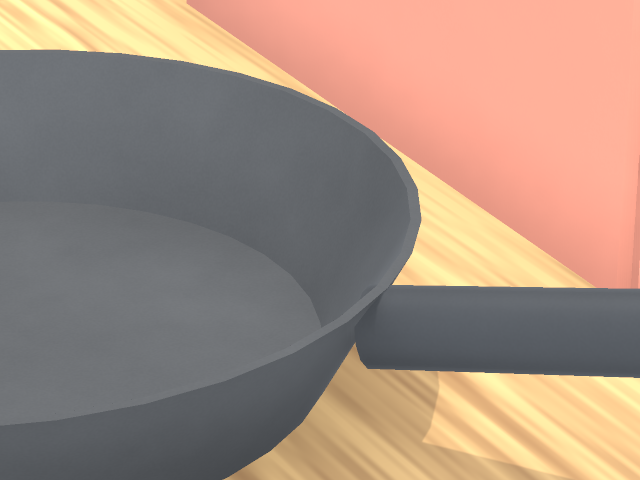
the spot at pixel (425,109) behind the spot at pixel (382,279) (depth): 16.5 centimeters
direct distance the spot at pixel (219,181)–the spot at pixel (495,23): 9.8 centimeters
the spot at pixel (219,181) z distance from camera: 70.5 centimeters
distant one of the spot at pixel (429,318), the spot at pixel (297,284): the spot at pixel (297,284)
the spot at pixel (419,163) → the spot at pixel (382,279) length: 18.1 centimeters
